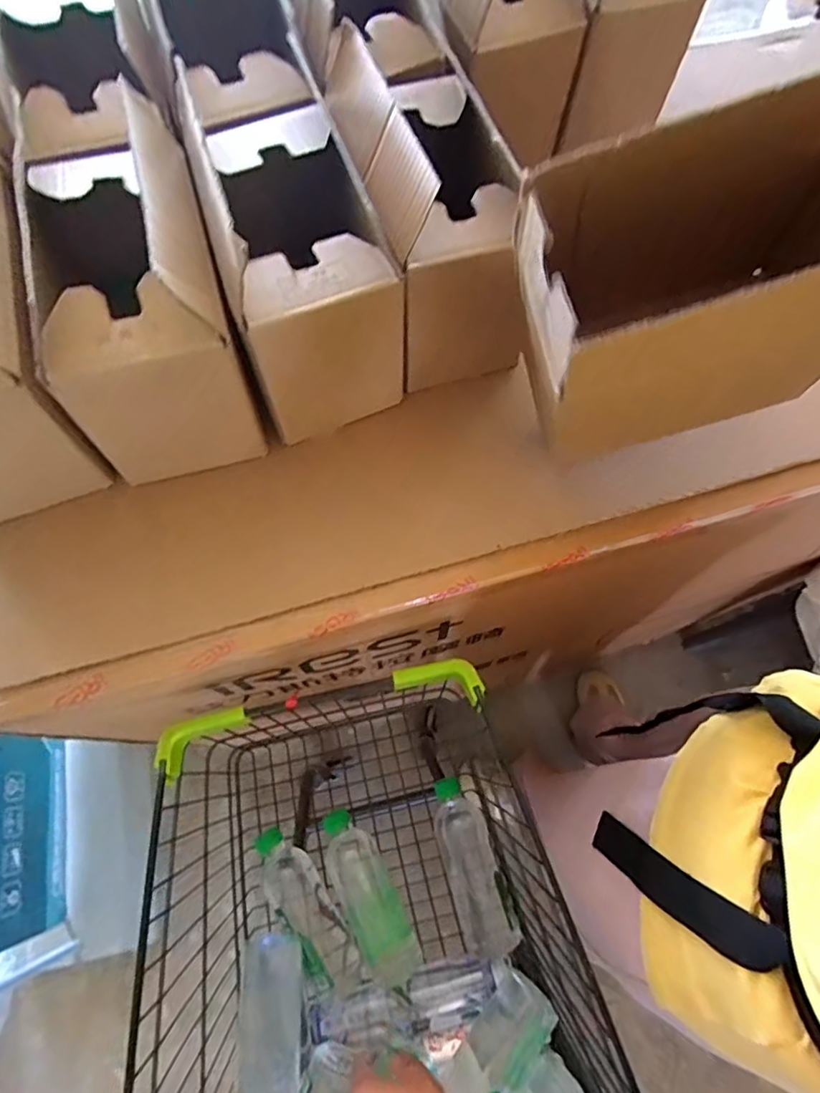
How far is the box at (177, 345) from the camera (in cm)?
48.3
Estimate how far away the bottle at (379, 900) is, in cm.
67.9
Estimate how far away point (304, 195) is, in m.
0.442
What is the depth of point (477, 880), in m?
0.676
